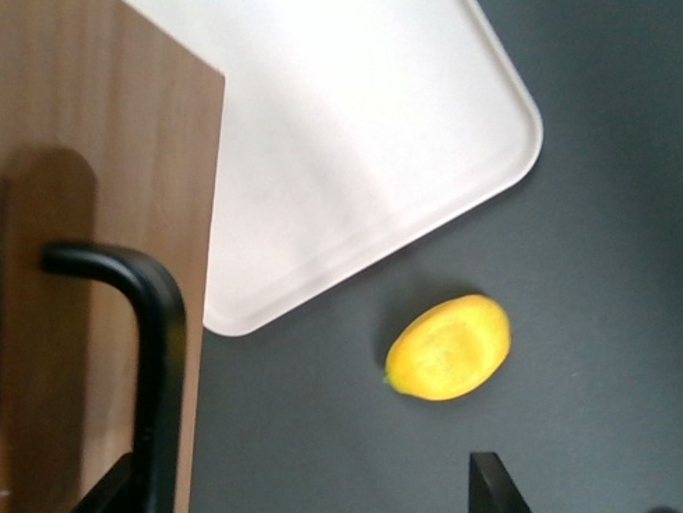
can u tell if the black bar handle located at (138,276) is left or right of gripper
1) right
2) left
2
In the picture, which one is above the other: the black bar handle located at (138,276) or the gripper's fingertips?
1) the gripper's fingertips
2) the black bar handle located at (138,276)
2
